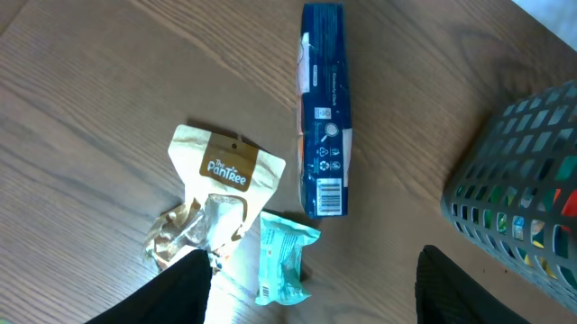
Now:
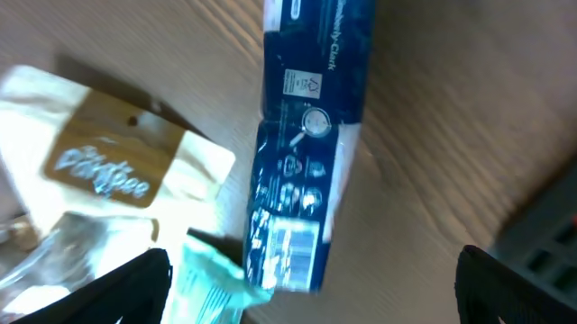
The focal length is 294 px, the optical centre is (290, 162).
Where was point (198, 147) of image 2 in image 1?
[266, 158]
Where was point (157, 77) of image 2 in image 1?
[240, 124]
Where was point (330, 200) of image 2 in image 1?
[344, 165]
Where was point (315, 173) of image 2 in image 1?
[334, 153]
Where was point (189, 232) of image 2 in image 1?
[263, 210]
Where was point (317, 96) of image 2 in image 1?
[330, 118]
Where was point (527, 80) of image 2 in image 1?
[435, 100]
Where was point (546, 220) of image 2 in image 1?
[464, 172]
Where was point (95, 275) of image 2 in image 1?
[212, 243]
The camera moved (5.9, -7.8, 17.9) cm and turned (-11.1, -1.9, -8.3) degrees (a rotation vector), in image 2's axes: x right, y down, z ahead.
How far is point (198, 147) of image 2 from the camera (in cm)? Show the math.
In image 1: (266, 158)
Lens distortion: small
Corrected for the turn = (266, 158) rotated by (11.1, 1.9, 8.3) degrees = (280, 98)
Disparity in x = 280 − 198 = 82 px
Pixels from centre = 280 − 290 = -10 px
Depth = (focal length × move right − pixels from centre × move ahead) / disparity = (294 × 5.9 − (-10) × 17.9) / 82 = (1734.6 − (-179)) / 82 = 1913.6 / 82 = 23.3 cm
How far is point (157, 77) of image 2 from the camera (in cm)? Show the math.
In image 1: (240, 124)
Lens distortion: small
Corrected for the turn = (240, 124) rotated by (11.1, 1.9, 8.3) degrees = (258, 58)
Disparity in x = 258 − 157 = 101 px
Pixels from centre = 258 − 290 = -32 px
Depth = (focal length × move right − pixels from centre × move ahead) / disparity = (294 × 5.9 − (-32) × 17.9) / 101 = (1734.6 − (-572.8)) / 101 = 2307.4 / 101 = 22.8 cm
